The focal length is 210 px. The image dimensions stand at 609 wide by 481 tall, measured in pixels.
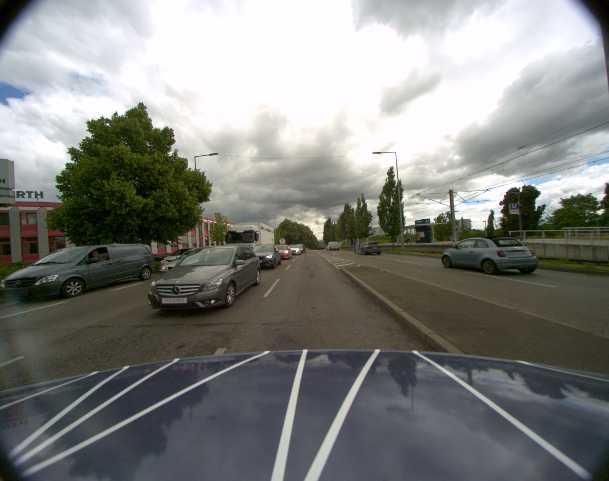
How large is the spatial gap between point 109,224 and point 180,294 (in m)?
12.3

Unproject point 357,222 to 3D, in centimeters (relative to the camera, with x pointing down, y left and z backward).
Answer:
(-363, -909, -3734)

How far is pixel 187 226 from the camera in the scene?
19.4m

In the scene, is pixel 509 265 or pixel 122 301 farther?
pixel 509 265

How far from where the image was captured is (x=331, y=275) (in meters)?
10.5

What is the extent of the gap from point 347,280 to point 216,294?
5672 millimetres

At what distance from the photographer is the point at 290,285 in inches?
329

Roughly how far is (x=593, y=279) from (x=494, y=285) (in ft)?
12.2

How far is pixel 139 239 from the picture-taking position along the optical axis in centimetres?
1711

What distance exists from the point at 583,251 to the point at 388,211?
15.3 m

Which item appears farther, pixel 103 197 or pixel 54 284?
pixel 103 197

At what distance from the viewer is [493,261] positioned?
8.25 m

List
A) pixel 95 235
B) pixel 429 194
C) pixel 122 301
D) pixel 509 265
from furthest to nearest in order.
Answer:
pixel 429 194 → pixel 95 235 → pixel 509 265 → pixel 122 301

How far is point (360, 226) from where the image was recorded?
121 ft

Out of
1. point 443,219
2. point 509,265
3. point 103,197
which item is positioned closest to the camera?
point 509,265

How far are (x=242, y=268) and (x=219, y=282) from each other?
1.14 m

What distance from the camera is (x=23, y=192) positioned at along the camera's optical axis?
2518cm

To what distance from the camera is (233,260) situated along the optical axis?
6.07 metres

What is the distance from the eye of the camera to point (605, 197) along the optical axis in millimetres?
29488

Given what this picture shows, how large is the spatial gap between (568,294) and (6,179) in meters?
30.8

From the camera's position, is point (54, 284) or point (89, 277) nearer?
point (54, 284)

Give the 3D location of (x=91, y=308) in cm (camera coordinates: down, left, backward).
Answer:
(189, 620, -620)

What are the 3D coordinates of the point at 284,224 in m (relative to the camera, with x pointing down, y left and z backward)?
(-6.39, 7.47, -76.23)
